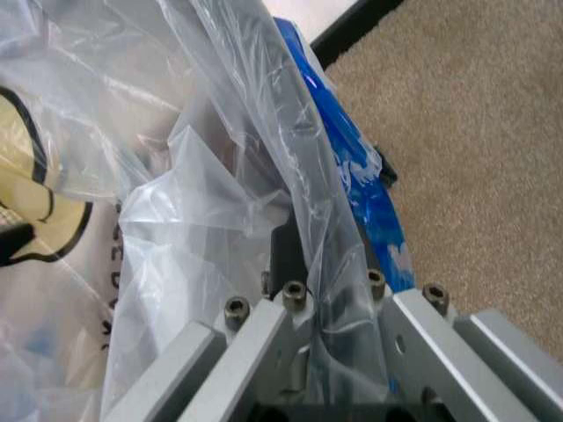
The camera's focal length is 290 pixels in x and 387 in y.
Between pixel (x=516, y=37) and pixel (x=558, y=290), the one that comes first in depth is pixel (x=558, y=290).
Between pixel (x=542, y=219) and pixel (x=309, y=31), the greater distance from the camera belongs to pixel (x=309, y=31).
Looking through the camera, pixel (x=405, y=182) is about 39 cm away.
Pixel (x=420, y=124) lies at roughly 39 cm from the camera.
The range from the camera to pixel (x=431, y=75) is 40 cm.
